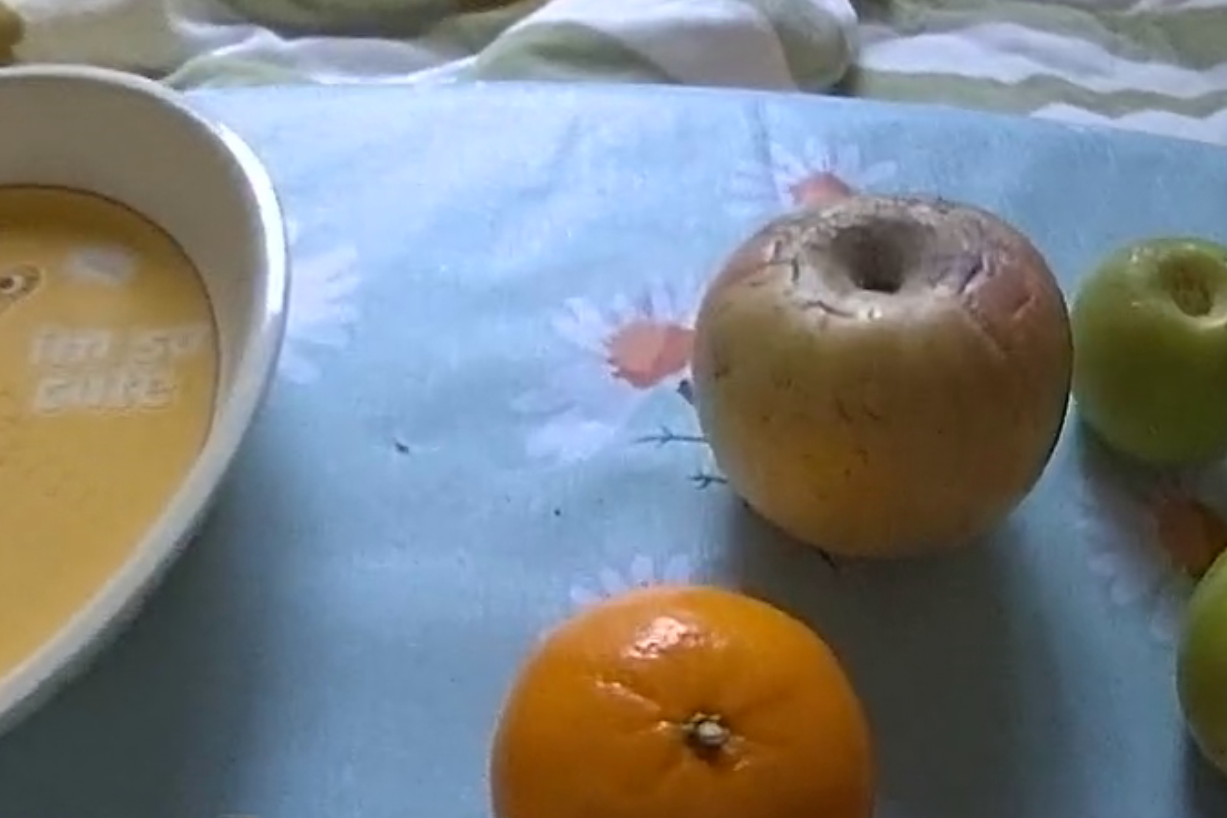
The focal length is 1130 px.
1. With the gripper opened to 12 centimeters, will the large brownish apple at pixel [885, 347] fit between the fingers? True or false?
True.
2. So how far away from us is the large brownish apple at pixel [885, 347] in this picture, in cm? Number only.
18.2
